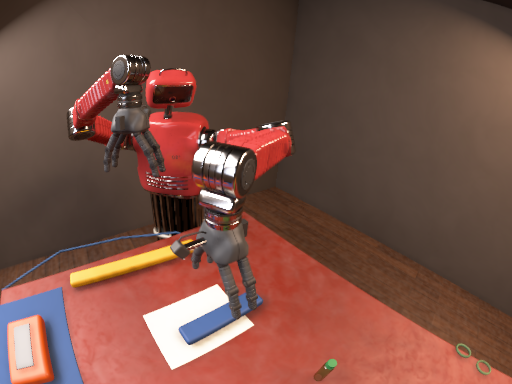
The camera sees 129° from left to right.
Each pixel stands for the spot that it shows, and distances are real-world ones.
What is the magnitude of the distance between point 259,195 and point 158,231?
1782mm

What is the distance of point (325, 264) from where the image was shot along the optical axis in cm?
175.7

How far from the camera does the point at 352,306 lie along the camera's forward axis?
1.765 ft

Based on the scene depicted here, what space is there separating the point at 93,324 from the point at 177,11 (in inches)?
78.98

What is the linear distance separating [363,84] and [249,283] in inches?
84.92

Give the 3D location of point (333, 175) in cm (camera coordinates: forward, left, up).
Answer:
(236.0, -83.7, 17.8)

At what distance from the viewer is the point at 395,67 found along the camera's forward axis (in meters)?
1.554

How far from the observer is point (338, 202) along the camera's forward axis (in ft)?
7.823

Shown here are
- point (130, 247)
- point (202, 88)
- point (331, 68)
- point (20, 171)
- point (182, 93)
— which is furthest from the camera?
point (331, 68)

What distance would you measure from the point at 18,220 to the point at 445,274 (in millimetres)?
3742

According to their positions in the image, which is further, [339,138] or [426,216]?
[339,138]

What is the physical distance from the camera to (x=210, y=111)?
1.967m

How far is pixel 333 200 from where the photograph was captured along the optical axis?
7.968 ft

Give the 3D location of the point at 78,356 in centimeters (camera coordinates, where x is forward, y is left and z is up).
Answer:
(29.6, 39.0, -36.1)

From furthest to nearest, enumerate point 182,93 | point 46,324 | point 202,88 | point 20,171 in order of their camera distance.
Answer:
point 202,88 → point 20,171 → point 182,93 → point 46,324

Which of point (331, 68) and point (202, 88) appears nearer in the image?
point (202, 88)

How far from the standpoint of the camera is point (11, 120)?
2.743ft

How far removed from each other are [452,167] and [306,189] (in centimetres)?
166.2

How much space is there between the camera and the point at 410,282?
1.551 metres

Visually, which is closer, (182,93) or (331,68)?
(182,93)

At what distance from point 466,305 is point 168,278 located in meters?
2.338

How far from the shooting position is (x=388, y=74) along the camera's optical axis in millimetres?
1626

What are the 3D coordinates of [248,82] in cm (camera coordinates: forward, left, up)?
(210.3, 7.5, 109.8)
